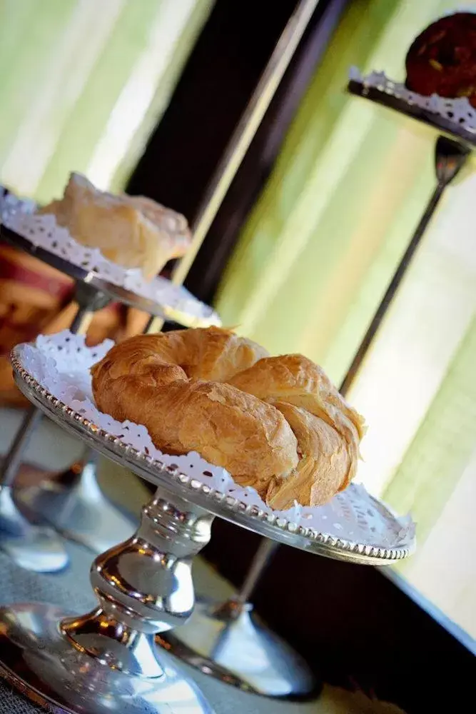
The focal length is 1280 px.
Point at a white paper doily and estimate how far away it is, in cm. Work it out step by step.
Pixel: (76, 393)
Endpoints: (16, 348), (393, 545)
Size in pixels = √((393 - 16)² + (545 - 348)²) = 425 px
Actual size ≈ 23.5 cm
Distance from the camera = focal length × actual size / size in pixels = 1280 × 23.5 / 425 = 70.8 cm
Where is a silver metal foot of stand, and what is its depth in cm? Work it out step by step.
Pixel: (243, 644)
Endpoints: (198, 604), (309, 697)
Size in pixels = √((309 - 198)² + (697 - 604)²) = 145 px
Actual size ≈ 10.7 cm
Distance from the camera = focal length × actual size / size in pixels = 1280 × 10.7 / 145 = 94.5 cm
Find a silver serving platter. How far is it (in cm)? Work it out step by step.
Pixel: (208, 493)
Endpoints: (14, 376), (399, 559)
Size in pixels = √((399 - 14)² + (559 - 376)²) = 426 px
Actual size ≈ 21.5 cm
Distance from the camera = focal length × actual size / size in pixels = 1280 × 21.5 / 426 = 64.6 cm
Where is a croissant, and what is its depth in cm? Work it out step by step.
Pixel: (235, 410)
Endpoints: (104, 357), (357, 460)
Size in pixels = √((357 - 104)² + (460 - 357)²) = 273 px
Actual size ≈ 14.3 cm
Distance from the camera = focal length × actual size / size in pixels = 1280 × 14.3 / 273 = 67.0 cm
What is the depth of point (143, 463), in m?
0.633
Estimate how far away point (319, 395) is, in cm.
69.9
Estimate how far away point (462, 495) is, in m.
0.925
